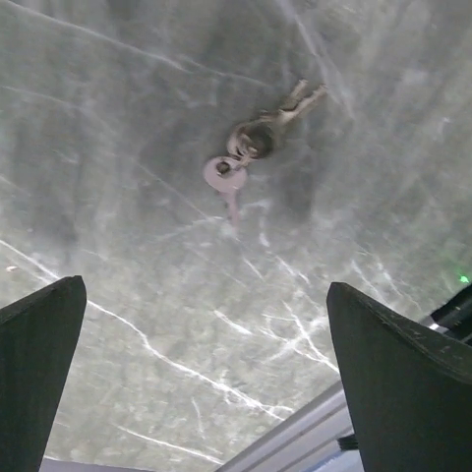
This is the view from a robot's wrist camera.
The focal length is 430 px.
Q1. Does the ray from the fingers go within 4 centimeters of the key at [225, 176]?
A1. yes

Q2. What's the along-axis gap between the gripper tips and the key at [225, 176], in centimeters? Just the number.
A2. 3

